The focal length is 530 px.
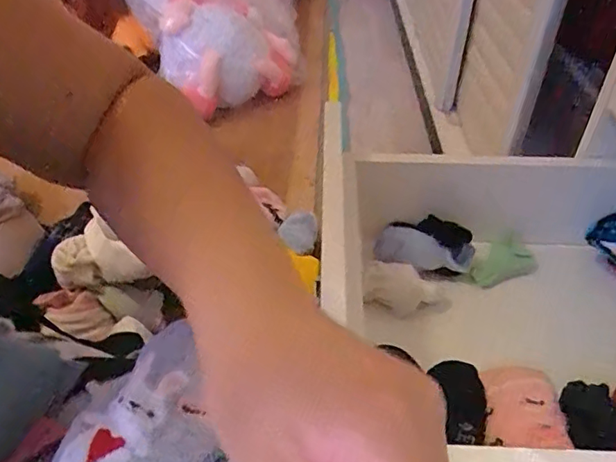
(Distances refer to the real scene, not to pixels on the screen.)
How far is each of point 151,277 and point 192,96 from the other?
0.554 m

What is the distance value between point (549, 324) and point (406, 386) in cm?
51.7

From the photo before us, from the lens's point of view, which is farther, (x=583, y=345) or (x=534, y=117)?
(x=534, y=117)

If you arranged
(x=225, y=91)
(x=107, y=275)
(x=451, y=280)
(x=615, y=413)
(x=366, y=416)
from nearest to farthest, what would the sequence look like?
1. (x=366, y=416)
2. (x=615, y=413)
3. (x=107, y=275)
4. (x=451, y=280)
5. (x=225, y=91)

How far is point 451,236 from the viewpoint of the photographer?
594 mm

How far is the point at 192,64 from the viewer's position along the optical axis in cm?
96.1

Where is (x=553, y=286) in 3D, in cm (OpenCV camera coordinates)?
(28.5, 6.5, 61.4)

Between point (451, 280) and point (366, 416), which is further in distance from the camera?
point (451, 280)

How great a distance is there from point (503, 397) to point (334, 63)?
2.975ft

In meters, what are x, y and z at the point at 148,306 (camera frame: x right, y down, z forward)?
(-0.171, 0.081, 0.565)

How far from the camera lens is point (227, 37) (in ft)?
3.012

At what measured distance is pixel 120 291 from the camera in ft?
1.853

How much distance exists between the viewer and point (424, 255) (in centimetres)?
62.4

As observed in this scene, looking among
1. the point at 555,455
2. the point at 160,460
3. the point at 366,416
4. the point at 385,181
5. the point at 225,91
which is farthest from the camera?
the point at 225,91

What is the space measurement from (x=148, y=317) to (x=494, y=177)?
446mm

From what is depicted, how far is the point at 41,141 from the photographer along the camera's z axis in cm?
87.5

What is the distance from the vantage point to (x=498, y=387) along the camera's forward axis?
1.515 ft

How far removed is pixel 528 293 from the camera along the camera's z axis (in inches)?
24.43

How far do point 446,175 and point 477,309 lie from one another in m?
0.203

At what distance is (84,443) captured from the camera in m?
0.222

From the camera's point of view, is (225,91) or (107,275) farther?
(225,91)

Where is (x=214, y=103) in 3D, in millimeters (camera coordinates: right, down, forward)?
(-178, -241, 999)

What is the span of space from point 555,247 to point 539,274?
0.132 feet
